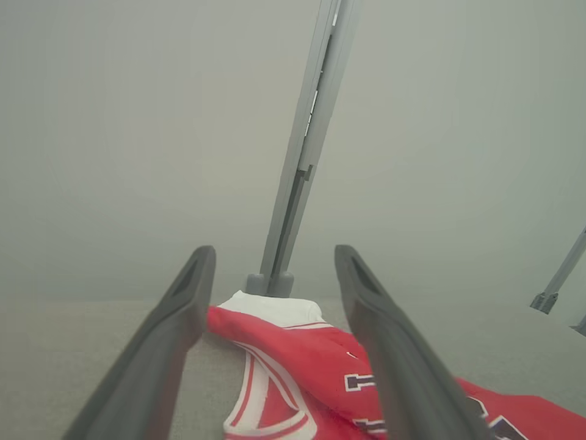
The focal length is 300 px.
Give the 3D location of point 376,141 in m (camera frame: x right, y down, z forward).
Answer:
(0.172, -0.163, 0.625)

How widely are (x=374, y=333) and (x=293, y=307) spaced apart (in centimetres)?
32.5

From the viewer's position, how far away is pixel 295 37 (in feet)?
1.628

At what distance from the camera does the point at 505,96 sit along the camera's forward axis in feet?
2.186

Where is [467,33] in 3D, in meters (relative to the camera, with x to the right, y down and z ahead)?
(0.340, -0.364, 0.578)

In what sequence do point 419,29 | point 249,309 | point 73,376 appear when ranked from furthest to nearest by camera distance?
point 419,29 > point 249,309 > point 73,376

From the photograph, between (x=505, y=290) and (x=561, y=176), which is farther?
(x=505, y=290)

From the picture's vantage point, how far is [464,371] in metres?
0.343

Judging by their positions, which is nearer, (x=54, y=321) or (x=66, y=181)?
(x=54, y=321)

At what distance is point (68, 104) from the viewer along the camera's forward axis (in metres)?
0.437

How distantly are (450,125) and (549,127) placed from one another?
303 millimetres

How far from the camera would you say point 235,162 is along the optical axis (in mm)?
556

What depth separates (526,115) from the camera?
70.6 cm

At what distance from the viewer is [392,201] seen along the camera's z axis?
70.0cm

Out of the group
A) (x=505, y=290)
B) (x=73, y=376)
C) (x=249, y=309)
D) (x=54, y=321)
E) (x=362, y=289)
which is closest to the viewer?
(x=362, y=289)

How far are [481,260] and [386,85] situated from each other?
0.592m

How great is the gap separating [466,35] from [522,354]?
567 millimetres

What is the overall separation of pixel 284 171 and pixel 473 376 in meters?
0.429

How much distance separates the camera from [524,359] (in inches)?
15.69

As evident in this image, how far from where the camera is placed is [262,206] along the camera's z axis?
23.97 inches

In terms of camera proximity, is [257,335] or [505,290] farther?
[505,290]

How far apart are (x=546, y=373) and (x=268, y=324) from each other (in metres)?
0.362

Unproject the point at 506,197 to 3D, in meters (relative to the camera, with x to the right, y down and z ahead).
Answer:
(0.555, -0.059, 0.799)
